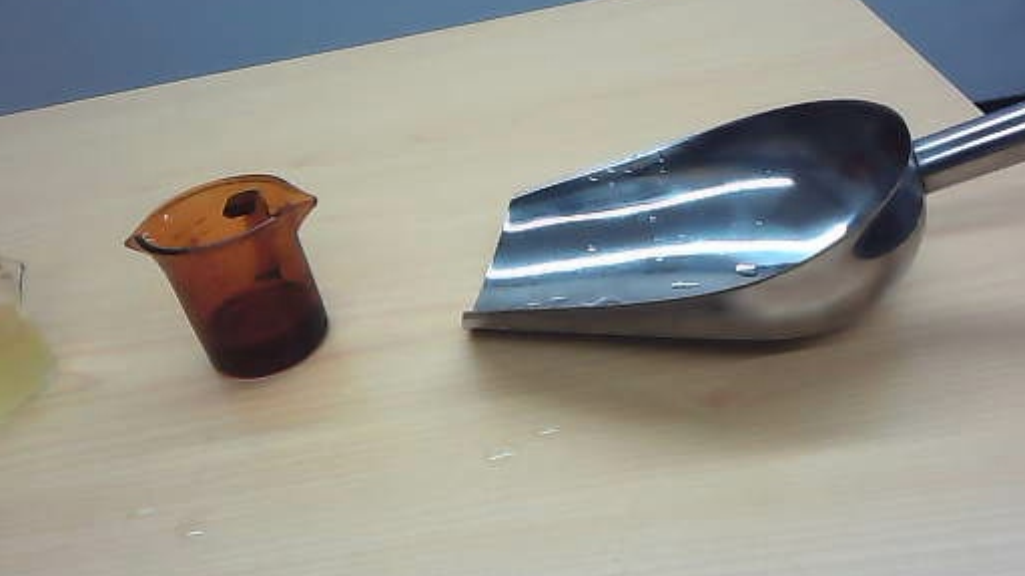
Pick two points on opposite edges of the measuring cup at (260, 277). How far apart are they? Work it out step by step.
Real span ≈ 8.1 cm
Opposite edges: (195, 187), (314, 351)
Apparent span = √((314 - 195)² + (351 - 187)²) = 203 px
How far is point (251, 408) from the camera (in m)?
0.346
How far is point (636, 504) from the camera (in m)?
0.275
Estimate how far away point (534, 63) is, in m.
0.584
